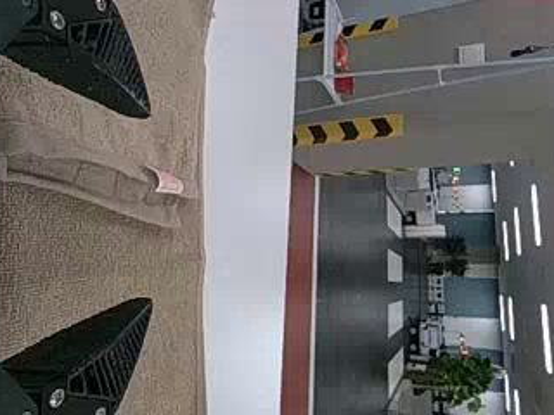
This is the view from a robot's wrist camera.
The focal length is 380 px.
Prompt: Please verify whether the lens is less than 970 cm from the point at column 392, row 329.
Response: Yes.

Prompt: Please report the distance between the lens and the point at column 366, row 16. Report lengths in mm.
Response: 2235 mm.

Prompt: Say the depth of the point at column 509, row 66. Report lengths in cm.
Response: 179.5 cm.

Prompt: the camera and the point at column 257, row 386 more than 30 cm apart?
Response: Yes.

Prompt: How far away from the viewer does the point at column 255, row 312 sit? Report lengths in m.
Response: 0.443 m.

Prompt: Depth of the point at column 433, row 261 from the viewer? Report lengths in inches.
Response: 519.5 in.

